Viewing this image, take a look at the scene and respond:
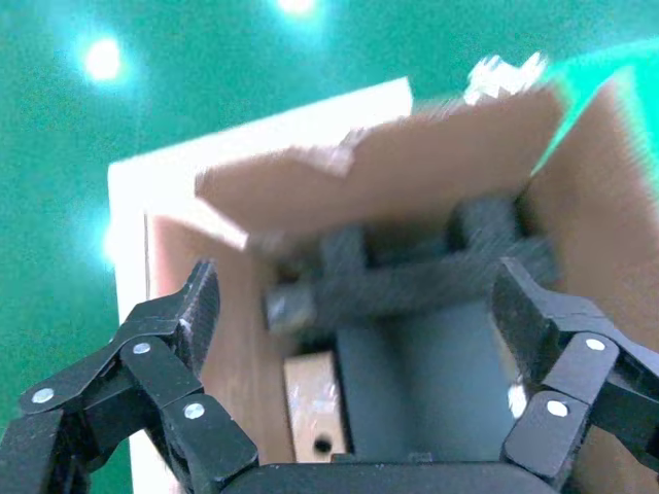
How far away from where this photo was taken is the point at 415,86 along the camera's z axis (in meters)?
0.46

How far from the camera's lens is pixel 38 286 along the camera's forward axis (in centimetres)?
50.5

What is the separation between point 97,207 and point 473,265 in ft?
1.34

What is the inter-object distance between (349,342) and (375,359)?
29 millimetres

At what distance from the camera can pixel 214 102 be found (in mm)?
497

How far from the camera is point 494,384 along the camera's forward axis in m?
0.40

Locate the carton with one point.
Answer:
(384, 175)

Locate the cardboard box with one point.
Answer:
[314, 408]

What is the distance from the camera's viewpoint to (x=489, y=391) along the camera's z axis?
40.3 cm

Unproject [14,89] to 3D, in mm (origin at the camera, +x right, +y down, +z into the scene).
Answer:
(-386, -194, 544)

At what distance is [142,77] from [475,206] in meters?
0.40

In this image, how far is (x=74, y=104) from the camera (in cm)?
52.6

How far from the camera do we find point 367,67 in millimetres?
474

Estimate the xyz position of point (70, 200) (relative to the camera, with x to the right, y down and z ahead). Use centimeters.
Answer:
(-29.8, -5.4, 51.0)

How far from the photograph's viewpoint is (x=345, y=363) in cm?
42.7

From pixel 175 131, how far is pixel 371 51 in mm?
231
